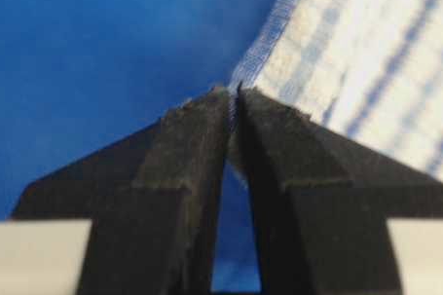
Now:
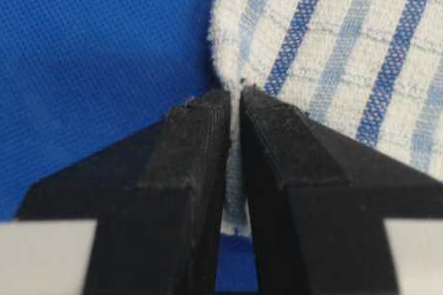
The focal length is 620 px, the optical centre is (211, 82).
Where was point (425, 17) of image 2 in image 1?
out of view
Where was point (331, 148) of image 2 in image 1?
on the gripper
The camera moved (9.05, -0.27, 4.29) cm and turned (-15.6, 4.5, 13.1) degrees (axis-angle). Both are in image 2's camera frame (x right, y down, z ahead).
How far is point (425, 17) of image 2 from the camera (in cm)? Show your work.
Match in image 1: out of view, so can't triangulate
Depth ≈ 16.7 cm
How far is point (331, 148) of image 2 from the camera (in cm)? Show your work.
Match in image 1: it moves with the camera, so can't triangulate
Depth ≈ 9.7 cm
